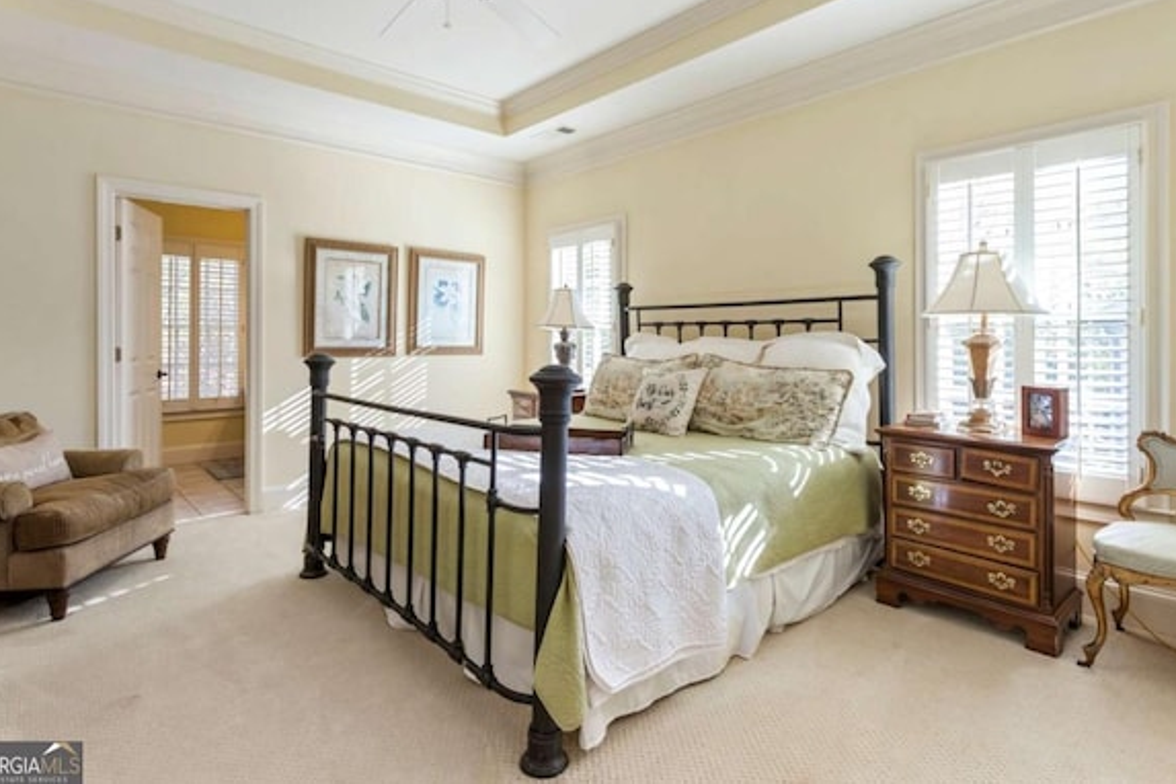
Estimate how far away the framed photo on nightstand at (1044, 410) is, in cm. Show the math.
Opposite edges: (1045, 386), (1045, 439)
Actual size: about 21.5 cm
Size in pixels = 439 - 386 = 53 px
Focal length: about 640 px
Depth = focal length * actual size / size in pixels = 640 * 21.5 / 53 = 259.6 cm
